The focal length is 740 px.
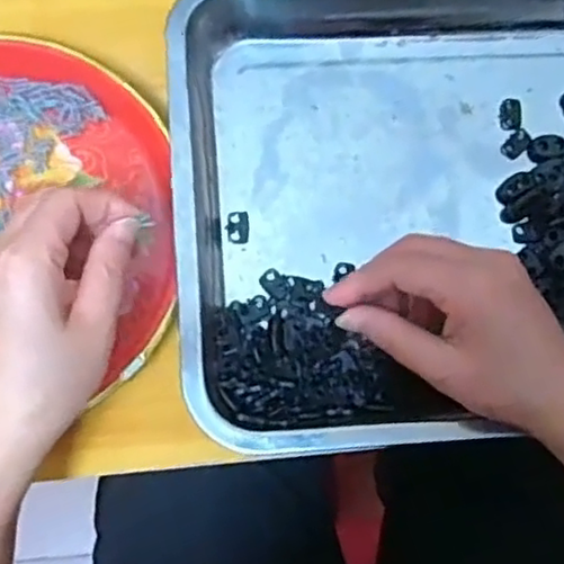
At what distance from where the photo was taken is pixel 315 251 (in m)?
0.430

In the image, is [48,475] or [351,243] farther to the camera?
[351,243]

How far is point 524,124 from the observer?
45.8 cm

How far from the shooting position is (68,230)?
31.8 centimetres

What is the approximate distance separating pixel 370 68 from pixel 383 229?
0.344 feet

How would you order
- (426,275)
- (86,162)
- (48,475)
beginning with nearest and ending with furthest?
(426,275) → (48,475) → (86,162)

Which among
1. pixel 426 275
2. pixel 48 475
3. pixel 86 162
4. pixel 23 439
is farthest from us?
pixel 86 162

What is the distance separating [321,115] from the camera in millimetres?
454

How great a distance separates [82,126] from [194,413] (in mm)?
186

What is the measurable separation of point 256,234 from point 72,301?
142 mm

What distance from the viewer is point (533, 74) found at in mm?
469

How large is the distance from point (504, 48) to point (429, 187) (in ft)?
0.359

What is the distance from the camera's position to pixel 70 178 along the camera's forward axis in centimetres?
43.1

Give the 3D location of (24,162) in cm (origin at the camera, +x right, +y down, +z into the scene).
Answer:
(-14.9, -6.9, 43.2)

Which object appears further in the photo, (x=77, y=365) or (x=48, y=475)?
(x=48, y=475)

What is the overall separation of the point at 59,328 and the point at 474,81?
0.984 ft

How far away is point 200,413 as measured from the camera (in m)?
0.368

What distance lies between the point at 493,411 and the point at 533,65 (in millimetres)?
239

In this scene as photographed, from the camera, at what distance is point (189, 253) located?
388 millimetres

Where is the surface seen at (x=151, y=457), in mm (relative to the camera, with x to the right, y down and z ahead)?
(-70, 94, 398)

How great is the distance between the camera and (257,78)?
45.4 centimetres

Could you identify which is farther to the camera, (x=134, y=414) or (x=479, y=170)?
(x=479, y=170)

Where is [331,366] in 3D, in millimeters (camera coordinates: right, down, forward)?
(27, 46, 405)
